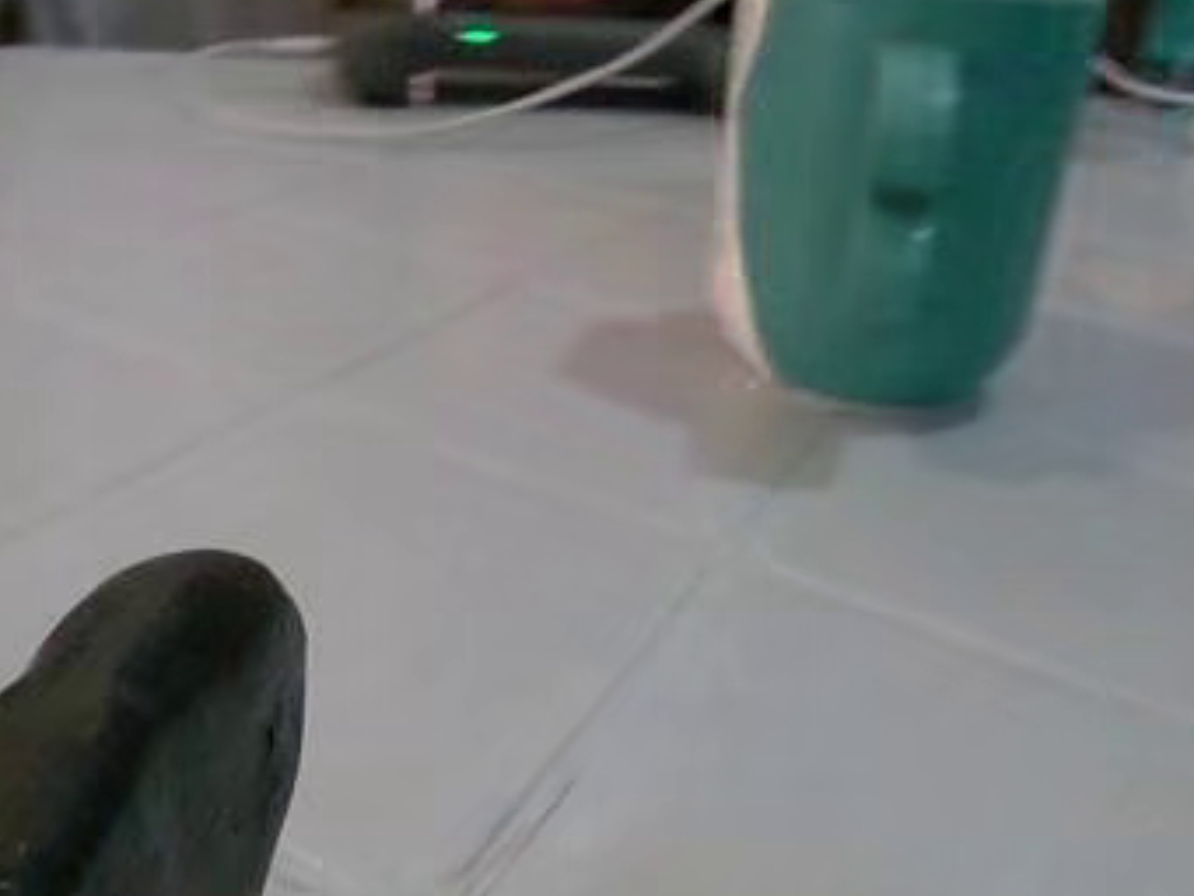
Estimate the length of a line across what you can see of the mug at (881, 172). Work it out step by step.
Real size: about 7.3 cm
Opposite edges: (723, 135), (1057, 215)
Size in pixels = sqrt((1057 - 723)^2 + (215 - 135)^2) = 343 px
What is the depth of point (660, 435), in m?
0.31
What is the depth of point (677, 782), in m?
0.20
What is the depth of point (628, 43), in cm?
56.0
